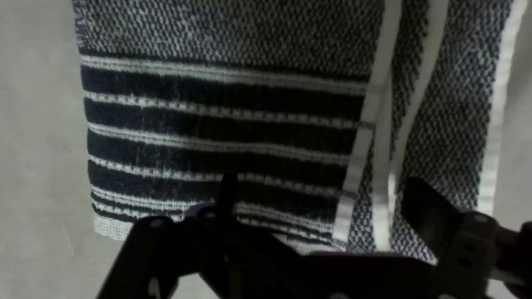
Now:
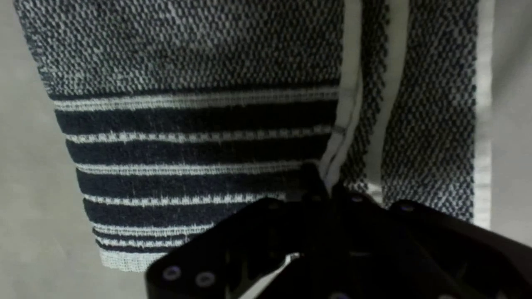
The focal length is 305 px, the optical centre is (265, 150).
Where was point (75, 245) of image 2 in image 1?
[82, 238]
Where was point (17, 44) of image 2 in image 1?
[50, 25]
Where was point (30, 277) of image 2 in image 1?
[28, 274]
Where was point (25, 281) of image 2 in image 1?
[21, 279]
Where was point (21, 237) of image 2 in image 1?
[24, 229]
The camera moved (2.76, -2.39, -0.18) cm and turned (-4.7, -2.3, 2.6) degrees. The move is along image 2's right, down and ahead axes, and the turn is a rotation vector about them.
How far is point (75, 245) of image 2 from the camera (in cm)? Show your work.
Same point in image 1: (82, 238)
Lens distortion: small
Without the rotation = (82, 238) rotated by (4.7, 2.3, -2.6) degrees = (105, 217)
Disparity in x = 105 − 75 = 30 px
Pixels from centre = 105 − 265 = -160 px
Depth = (focal length × move right − pixels from centre × move ahead) / disparity = (305 × 2.76 − (-160) × (-0.18)) / 30 = (841.8 − 28.8) / 30 = 813 / 30 = 27.1 cm
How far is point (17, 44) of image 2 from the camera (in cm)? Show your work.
Same point in image 1: (50, 25)
Lens distortion: small
Without the rotation = (50, 25) rotated by (4.7, 2.3, -2.6) degrees = (55, 9)
Disparity in x = 55 − 17 = 38 px
Pixels from centre = 55 − 265 = -210 px
Depth = (focal length × move right − pixels from centre × move ahead) / disparity = (305 × 2.76 − (-210) × (-0.18)) / 38 = (841.8 − 37.8) / 38 = 804 / 38 = 21.2 cm
